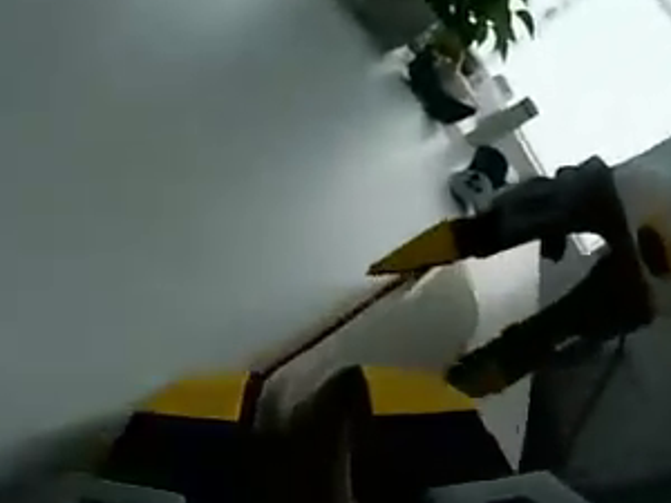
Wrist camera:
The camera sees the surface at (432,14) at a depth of eight hundred thirty-four millimetres.
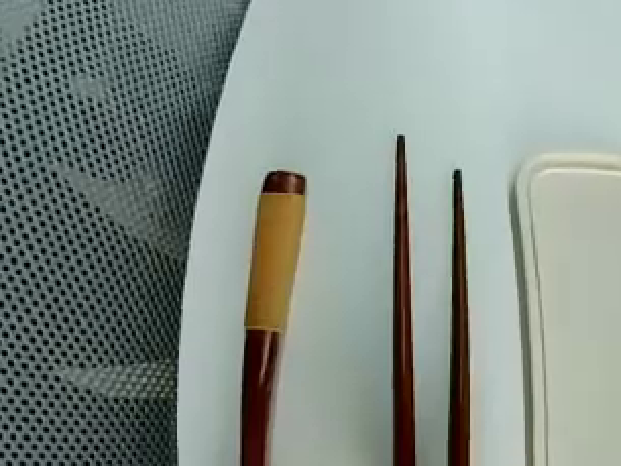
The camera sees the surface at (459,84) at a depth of one hundred fifty-nine millimetres.
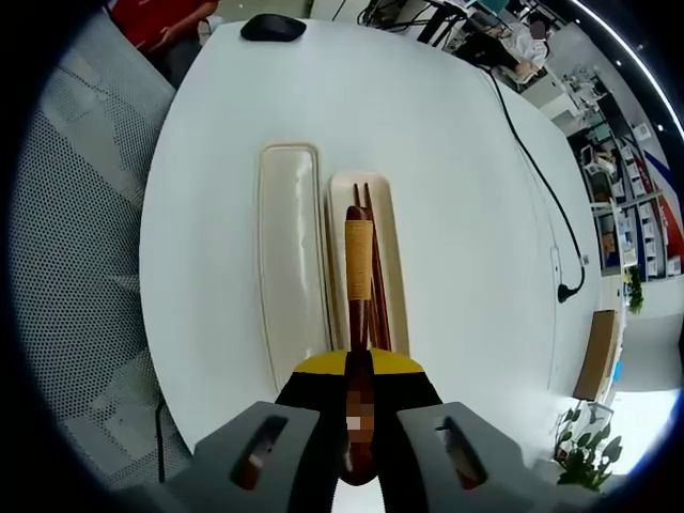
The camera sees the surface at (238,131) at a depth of one hundred seventy-six millimetres.
